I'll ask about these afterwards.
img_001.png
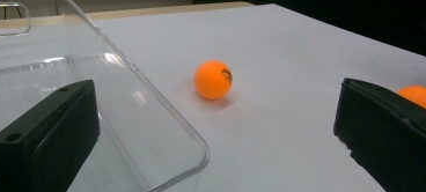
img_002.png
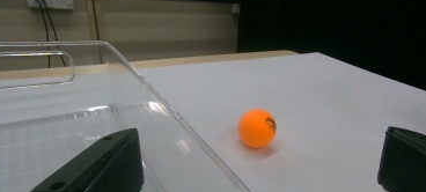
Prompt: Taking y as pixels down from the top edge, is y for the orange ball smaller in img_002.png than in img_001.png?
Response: No

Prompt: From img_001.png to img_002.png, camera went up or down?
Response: Up

